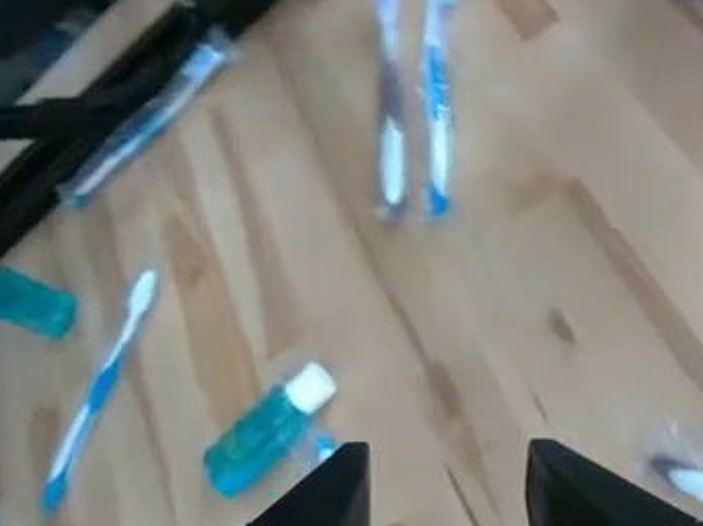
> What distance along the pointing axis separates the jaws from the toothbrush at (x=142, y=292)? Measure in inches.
That'd be 14.8 inches.
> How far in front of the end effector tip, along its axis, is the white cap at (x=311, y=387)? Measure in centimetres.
24.8 centimetres ahead.
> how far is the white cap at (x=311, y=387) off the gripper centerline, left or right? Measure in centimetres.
About 5.9 centimetres left.
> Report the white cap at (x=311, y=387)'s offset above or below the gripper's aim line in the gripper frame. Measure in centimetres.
For the arm to point straight at the white cap at (x=311, y=387), its up/down shift in the gripper's frame is 8.7 centimetres down.
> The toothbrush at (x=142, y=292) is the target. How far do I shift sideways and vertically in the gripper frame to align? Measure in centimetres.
Move the gripper 19.6 centimetres left and 6.7 centimetres down.
